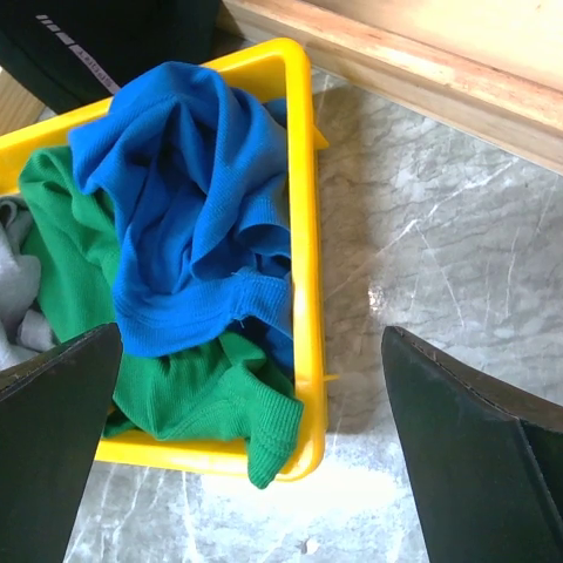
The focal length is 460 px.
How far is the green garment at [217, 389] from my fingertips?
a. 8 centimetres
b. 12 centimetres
b
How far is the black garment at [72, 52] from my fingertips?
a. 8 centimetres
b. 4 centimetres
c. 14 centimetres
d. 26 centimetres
d
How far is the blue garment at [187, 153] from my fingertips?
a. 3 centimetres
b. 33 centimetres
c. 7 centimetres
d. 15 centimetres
d
